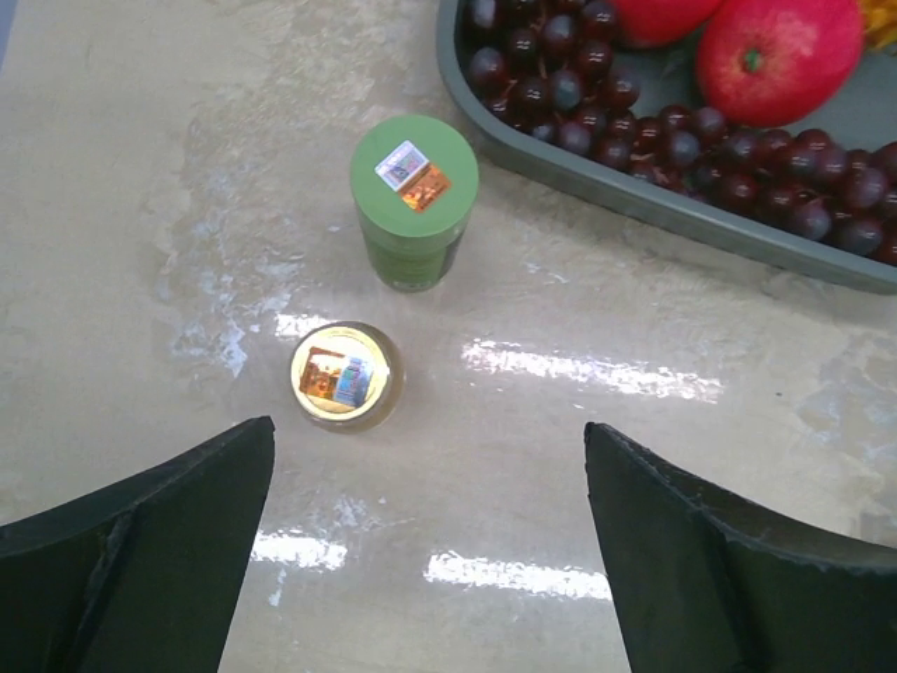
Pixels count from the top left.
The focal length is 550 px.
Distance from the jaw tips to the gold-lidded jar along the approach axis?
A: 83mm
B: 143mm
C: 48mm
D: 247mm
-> C: 48mm
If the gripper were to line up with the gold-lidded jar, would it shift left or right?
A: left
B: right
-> A: left
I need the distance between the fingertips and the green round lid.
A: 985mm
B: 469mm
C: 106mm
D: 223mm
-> C: 106mm
